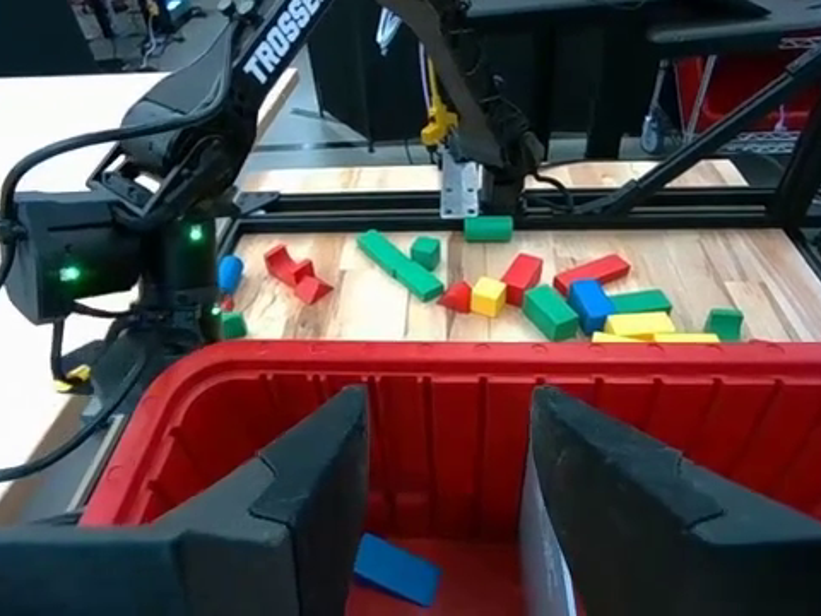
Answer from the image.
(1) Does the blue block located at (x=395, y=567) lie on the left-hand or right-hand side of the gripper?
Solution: Pretty sure it's left.
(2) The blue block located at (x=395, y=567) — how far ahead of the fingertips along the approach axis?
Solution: 220 mm along the approach axis.
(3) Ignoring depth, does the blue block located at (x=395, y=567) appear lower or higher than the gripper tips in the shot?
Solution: The blue block located at (x=395, y=567) is lower in the shot.
